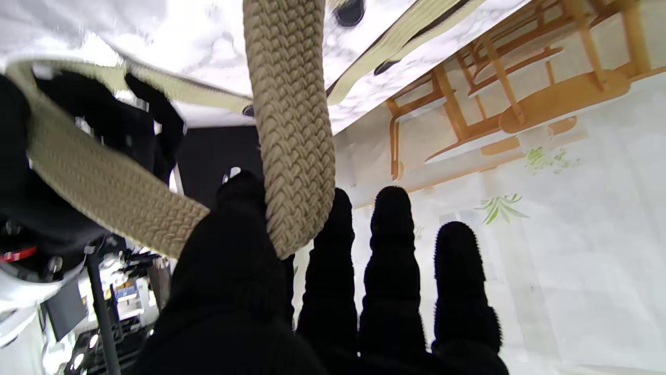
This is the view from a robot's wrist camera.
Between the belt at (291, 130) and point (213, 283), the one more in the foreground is point (213, 283).
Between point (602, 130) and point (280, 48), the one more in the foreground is point (280, 48).
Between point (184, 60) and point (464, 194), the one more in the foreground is point (184, 60).
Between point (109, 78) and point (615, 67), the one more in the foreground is point (109, 78).
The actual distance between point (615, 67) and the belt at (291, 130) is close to 60 centimeters.
